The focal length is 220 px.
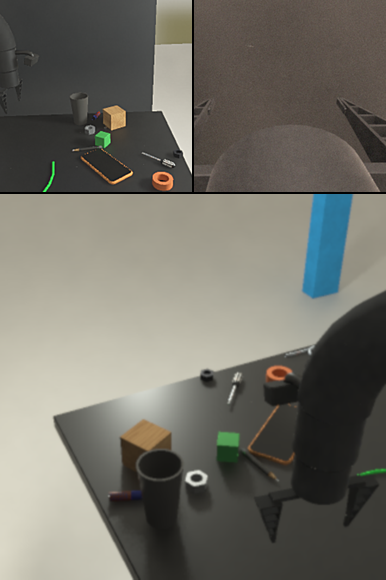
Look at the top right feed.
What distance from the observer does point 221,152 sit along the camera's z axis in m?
0.33

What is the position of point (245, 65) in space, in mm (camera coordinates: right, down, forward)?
(-57, -39, 270)

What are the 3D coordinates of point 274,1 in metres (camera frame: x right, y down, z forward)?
(-0.018, -0.109, 0.239)

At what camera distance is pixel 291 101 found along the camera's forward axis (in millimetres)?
299

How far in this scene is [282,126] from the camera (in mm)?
77

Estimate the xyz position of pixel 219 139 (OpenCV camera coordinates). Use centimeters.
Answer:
(-10.2, 6.3, 31.5)

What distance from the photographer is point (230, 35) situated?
0.823 ft

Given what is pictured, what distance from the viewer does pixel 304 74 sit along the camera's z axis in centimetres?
28.4

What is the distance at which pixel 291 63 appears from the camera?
10.83 inches

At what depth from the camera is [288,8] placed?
0.24 metres

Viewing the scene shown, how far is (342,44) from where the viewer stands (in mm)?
271

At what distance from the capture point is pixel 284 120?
0.31 m
